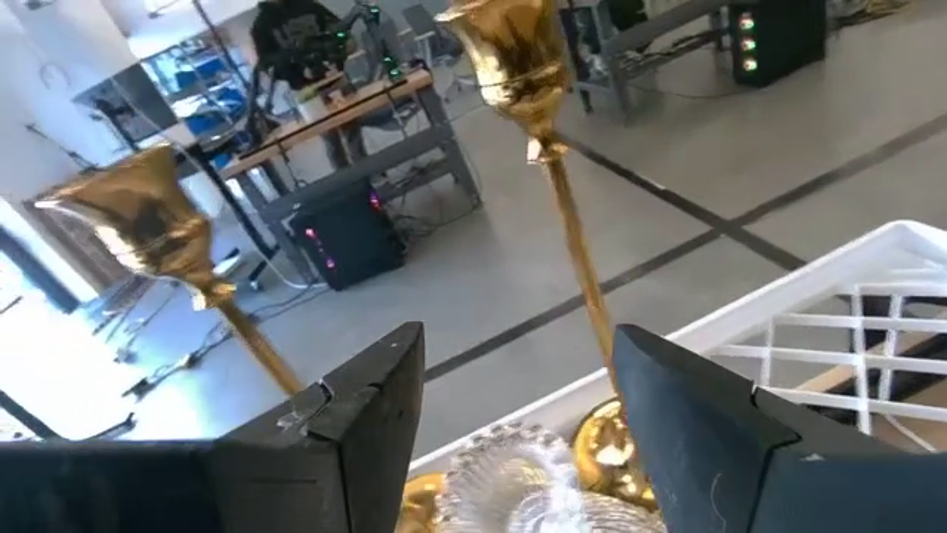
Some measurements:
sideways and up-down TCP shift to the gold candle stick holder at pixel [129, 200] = left by 101mm; up by 30mm
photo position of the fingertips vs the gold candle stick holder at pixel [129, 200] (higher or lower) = lower
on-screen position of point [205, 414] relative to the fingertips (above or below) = below
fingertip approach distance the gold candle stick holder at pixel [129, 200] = 26mm
